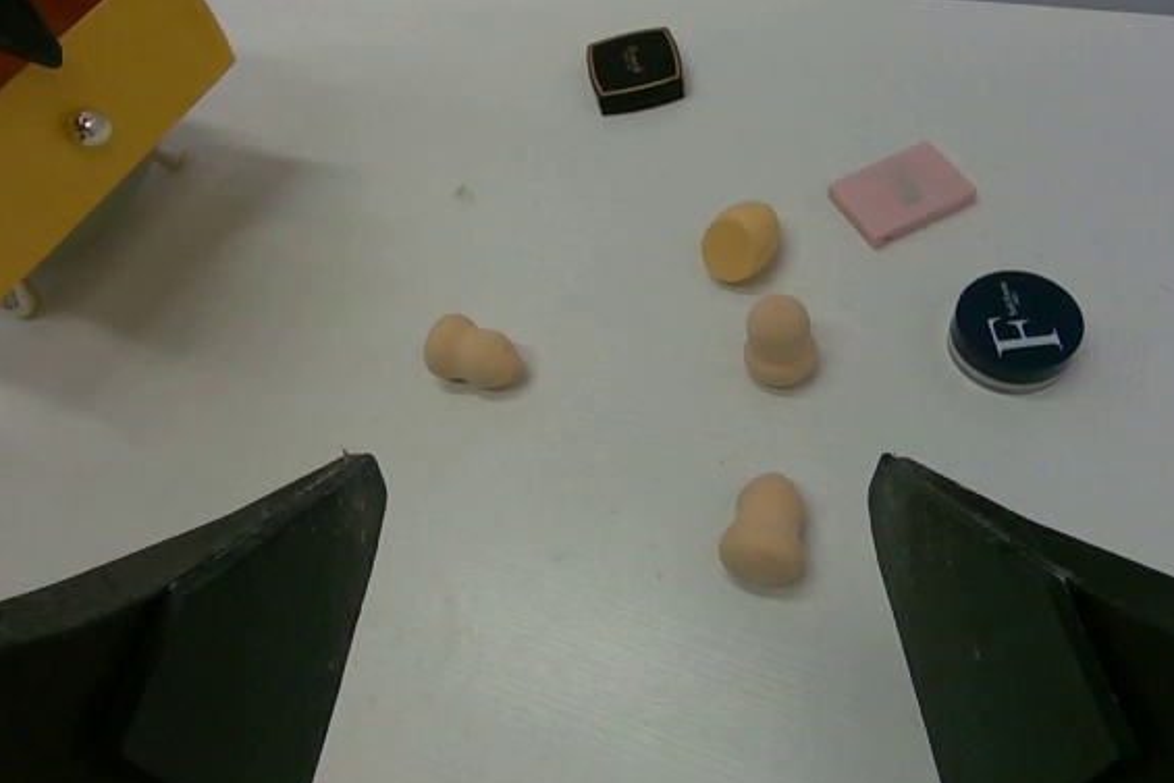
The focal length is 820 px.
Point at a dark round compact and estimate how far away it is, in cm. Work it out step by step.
Position in the image: (1017, 325)
Endpoints: (961, 299), (1069, 364)
Span in pixels = sqrt((1069 - 961)^2 + (364 - 299)^2) = 126 px
True span ≈ 6.2 cm
Depth = focal length * true span / span in pixels = 820 * 6.2 / 126 = 40.3 cm
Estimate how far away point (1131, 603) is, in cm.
7.7
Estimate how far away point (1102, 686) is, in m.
0.074
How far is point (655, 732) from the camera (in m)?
0.368
